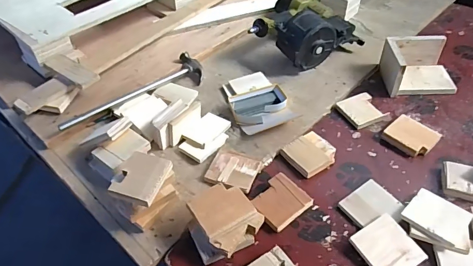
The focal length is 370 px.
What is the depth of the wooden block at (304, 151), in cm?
75.6
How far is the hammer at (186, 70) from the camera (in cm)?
87.0
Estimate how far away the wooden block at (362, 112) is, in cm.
84.7
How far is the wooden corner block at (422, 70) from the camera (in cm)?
89.9
